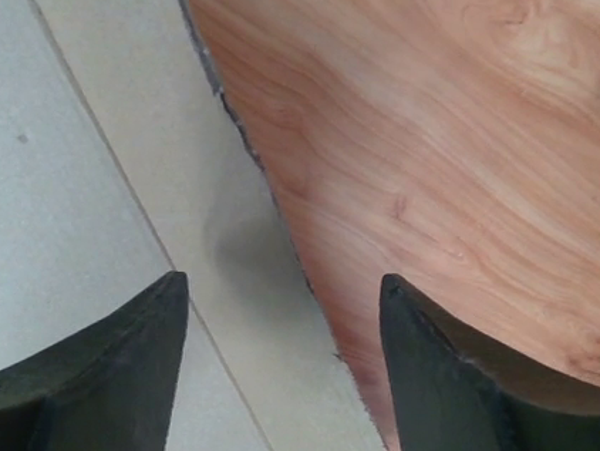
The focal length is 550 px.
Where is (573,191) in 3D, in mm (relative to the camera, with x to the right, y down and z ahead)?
(104, -13, 212)

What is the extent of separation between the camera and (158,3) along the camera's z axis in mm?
124

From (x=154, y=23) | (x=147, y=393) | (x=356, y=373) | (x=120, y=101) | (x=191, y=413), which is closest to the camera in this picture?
(x=147, y=393)

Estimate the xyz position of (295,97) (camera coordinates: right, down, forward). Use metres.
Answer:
(-0.002, -0.042, 0.179)

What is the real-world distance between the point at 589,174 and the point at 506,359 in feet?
0.482

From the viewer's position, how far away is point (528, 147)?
200mm

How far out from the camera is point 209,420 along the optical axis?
0.213 m

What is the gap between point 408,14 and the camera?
0.561 feet

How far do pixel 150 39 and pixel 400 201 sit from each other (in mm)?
108

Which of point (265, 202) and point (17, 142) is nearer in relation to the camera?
point (265, 202)

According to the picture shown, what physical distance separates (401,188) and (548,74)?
62 millimetres

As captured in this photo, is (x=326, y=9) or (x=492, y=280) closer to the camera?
(x=326, y=9)

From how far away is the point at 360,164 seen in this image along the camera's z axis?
0.194 metres

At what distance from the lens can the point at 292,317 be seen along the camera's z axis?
0.529 feet

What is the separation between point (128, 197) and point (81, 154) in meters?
0.020

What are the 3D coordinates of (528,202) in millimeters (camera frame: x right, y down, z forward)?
(87, -9, 211)

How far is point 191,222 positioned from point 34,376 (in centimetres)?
9.1

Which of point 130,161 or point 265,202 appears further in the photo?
point 130,161

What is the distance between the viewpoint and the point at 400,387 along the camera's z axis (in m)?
0.124

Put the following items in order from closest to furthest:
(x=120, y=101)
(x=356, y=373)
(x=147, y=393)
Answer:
(x=147, y=393), (x=120, y=101), (x=356, y=373)

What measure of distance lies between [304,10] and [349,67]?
2.3 cm

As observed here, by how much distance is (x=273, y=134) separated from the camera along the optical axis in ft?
0.604

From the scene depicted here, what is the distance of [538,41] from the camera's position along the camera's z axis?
181 mm
